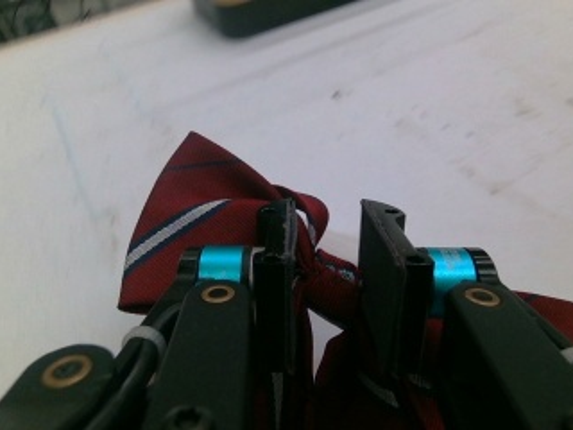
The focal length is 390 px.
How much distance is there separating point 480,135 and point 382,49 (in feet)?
0.382

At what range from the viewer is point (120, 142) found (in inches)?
10.01

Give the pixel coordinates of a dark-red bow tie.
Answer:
[188,192]

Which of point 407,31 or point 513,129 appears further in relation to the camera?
point 407,31

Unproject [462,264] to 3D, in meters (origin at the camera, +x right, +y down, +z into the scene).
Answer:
(0.036, 0.010, 0.078)

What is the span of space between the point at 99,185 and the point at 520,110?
0.850ft

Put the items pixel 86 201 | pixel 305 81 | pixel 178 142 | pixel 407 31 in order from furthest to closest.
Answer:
pixel 407 31, pixel 305 81, pixel 178 142, pixel 86 201

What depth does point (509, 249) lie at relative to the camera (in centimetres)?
17.6

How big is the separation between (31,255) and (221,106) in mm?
146

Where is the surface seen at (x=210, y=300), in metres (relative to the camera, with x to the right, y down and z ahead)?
(-0.013, 0.015, 0.067)

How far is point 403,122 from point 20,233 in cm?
22.9

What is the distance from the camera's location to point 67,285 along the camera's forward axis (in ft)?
0.612

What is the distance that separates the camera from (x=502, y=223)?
0.185 meters

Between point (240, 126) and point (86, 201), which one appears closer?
point (86, 201)

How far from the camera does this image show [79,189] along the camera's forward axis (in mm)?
230

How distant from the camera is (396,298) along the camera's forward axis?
76mm

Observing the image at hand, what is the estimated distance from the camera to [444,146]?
0.731ft

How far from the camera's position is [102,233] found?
20.6cm
